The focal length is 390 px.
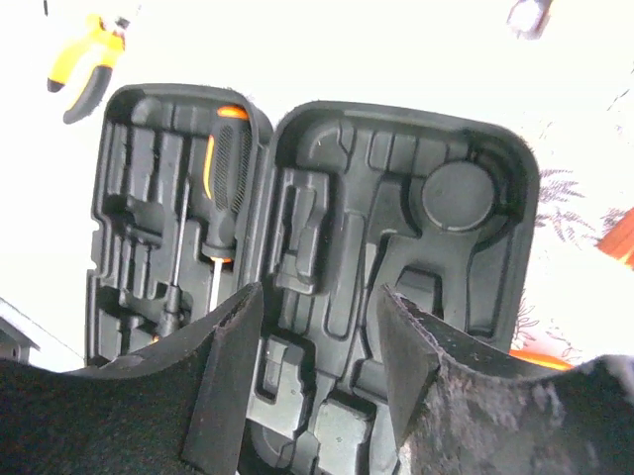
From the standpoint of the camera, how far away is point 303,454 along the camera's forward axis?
0.263 metres

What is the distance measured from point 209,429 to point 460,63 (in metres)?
0.210

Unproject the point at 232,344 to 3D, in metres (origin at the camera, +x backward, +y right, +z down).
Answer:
(-0.102, -0.023, 0.027)

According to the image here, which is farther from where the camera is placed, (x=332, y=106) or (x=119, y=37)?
(x=119, y=37)

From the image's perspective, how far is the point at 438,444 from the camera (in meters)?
0.074

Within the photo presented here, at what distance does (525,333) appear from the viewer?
206 millimetres

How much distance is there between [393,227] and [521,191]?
6.4 cm

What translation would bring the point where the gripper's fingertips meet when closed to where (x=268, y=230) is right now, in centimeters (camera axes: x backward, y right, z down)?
(-8.3, -3.0, -2.6)

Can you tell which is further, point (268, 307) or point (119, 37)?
point (119, 37)

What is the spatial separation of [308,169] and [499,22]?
127mm

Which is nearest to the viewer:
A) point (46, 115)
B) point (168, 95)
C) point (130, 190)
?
point (168, 95)

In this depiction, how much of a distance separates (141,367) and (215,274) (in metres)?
0.199

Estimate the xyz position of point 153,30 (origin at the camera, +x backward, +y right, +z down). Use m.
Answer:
(-0.299, -0.131, -0.166)

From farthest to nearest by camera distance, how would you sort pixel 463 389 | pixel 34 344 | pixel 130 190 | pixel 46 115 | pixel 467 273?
1. pixel 34 344
2. pixel 46 115
3. pixel 130 190
4. pixel 467 273
5. pixel 463 389

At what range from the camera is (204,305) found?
0.269 m

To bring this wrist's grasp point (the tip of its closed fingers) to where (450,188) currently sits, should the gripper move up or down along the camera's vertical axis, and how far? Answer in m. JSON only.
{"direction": "up", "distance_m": 0.046}

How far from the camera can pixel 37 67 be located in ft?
1.200

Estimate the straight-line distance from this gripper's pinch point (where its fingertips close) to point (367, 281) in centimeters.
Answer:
8.3

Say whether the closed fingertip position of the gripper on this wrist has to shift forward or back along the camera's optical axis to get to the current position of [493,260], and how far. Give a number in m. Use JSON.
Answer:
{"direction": "forward", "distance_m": 0.034}

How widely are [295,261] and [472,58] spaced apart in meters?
0.149

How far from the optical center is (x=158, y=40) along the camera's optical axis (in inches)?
11.73

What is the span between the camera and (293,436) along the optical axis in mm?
245

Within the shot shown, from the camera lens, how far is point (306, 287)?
23.8 centimetres

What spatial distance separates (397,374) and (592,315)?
13.9 cm

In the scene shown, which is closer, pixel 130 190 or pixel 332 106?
pixel 332 106

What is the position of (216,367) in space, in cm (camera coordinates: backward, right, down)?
(-8.7, -2.3, 2.8)

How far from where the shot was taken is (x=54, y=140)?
1.196 ft
